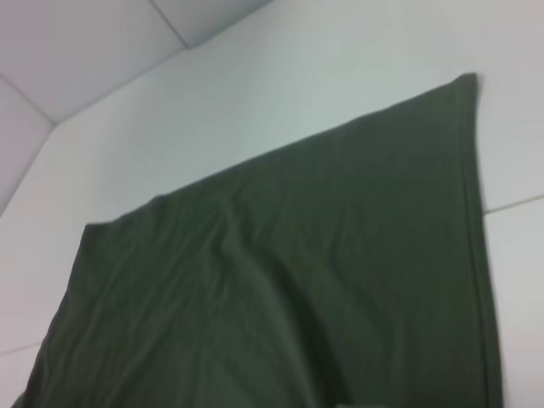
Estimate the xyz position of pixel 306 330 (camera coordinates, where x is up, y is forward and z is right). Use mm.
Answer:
(-95, 390, 26)

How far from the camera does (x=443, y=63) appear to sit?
19.92 inches

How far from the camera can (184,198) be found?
62.3cm

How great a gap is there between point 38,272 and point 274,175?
0.419 metres

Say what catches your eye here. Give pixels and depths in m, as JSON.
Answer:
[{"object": "shirt", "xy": [280, 298], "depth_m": 0.425}]

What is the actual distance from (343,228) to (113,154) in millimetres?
559

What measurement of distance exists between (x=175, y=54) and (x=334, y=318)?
78.8 centimetres

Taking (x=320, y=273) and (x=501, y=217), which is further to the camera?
(x=320, y=273)

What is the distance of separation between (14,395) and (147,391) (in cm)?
23.2

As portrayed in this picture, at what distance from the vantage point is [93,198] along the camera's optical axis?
0.807 m

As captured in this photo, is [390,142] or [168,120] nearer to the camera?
[390,142]

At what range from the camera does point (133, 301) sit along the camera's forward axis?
0.551 m

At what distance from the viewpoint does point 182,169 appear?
2.272 ft

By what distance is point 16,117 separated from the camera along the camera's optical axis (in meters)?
1.135

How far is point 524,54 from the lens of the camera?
1.465 ft

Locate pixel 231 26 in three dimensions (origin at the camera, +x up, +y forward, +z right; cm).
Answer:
(32.4, 95.1, -7.3)

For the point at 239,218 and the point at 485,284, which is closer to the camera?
the point at 485,284

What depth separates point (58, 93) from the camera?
1127 millimetres
